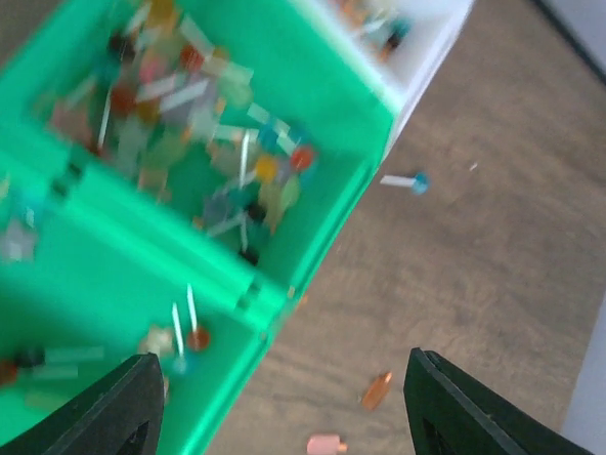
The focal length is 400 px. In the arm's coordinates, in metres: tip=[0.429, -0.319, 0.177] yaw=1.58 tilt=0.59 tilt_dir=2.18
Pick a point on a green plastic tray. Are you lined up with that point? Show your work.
Green plastic tray: at (95, 287)
Going straight down, the gripper lands at: (187, 291)
Gap right in the image ~ -0.031 m
Gap up in the image ~ -0.012 m
Image right, in the arm's axes = (cos(yaw), sin(yaw)) = (cos(1.58), sin(1.58)) = (-0.009, 1.000)
Image up, in the arm's axes = (-sin(yaw), cos(yaw)) = (-1.000, -0.009)
Move = gap right * image right + gap up * image up = -0.031 * (-0.009, 1.000) + (-0.012) * (-1.000, -0.009) = (0.012, -0.031) m
New position = tip + move = (0.429, -0.319) + (0.012, -0.031) = (0.441, -0.350) m
Length of the move = sqrt(0.012**2 + (-0.031)**2) = 0.033 m
Lined up (within 0.02 m)? 0.033 >= 0.02, so no
